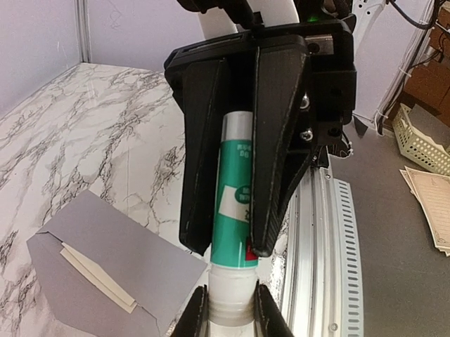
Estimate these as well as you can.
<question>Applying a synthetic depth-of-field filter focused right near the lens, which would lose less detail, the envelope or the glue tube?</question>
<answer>The glue tube</answer>
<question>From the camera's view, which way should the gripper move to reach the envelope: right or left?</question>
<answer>Left</answer>
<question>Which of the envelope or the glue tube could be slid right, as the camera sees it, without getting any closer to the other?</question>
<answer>The glue tube</answer>
